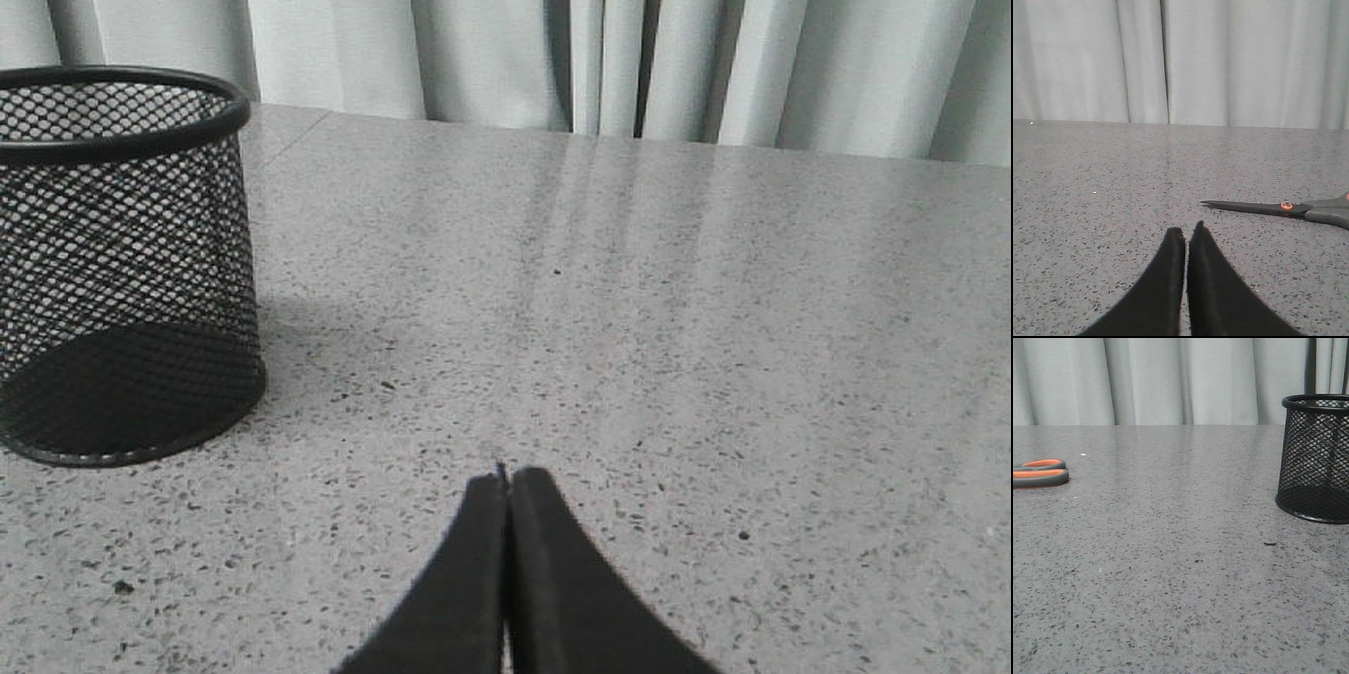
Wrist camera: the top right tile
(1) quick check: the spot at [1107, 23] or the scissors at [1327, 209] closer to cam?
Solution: the scissors at [1327, 209]
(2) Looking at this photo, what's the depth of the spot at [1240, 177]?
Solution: 0.404 metres
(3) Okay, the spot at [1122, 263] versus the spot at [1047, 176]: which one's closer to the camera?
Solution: the spot at [1122, 263]
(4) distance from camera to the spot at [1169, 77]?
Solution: 0.580 metres
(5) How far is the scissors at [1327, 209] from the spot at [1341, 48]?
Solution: 0.353 metres
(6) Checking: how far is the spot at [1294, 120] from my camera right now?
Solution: 0.586 metres
